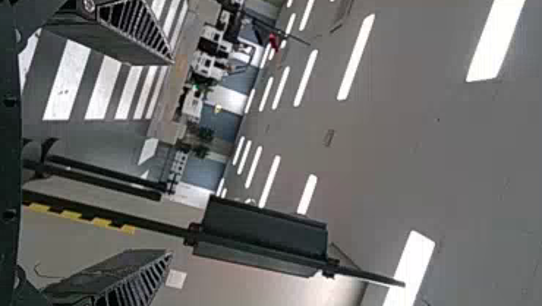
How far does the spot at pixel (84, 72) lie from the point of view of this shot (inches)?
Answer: about 99 inches
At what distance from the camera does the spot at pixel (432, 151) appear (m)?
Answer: about 2.36 meters
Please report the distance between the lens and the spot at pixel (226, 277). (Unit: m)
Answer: about 2.29 meters
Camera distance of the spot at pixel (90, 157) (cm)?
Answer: about 327 centimeters
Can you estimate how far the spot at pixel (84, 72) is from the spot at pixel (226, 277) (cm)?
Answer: about 191 centimeters
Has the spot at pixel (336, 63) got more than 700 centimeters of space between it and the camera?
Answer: no
